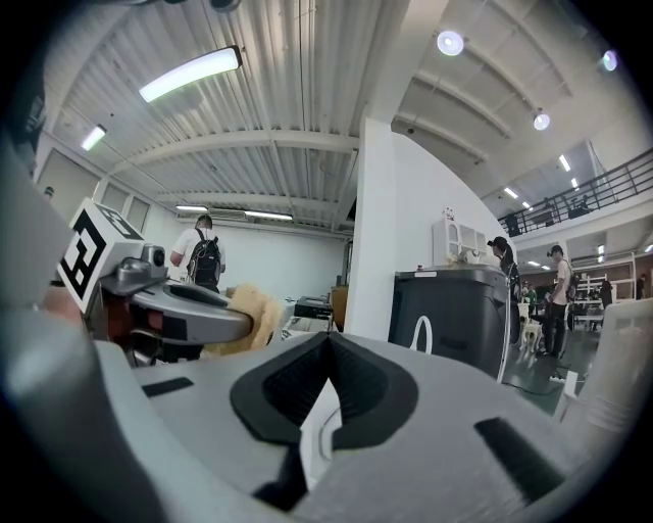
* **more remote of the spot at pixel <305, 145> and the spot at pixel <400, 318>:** the spot at pixel <305, 145>
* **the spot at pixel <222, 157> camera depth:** 200 cm
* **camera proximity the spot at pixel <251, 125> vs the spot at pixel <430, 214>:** the spot at pixel <251, 125>
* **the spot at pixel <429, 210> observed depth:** 210 cm
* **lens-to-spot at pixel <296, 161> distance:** 217 cm
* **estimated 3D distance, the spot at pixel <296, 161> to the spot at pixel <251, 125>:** 87 cm
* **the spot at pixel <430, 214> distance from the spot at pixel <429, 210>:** 5 cm
